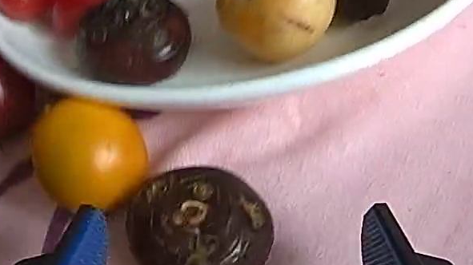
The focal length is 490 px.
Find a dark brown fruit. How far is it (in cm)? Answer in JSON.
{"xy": [199, 231], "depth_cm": 12.8}
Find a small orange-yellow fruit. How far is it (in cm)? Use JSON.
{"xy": [90, 153], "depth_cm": 14.3}
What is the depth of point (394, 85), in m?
0.17
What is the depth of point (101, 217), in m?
0.12
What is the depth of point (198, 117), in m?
0.18
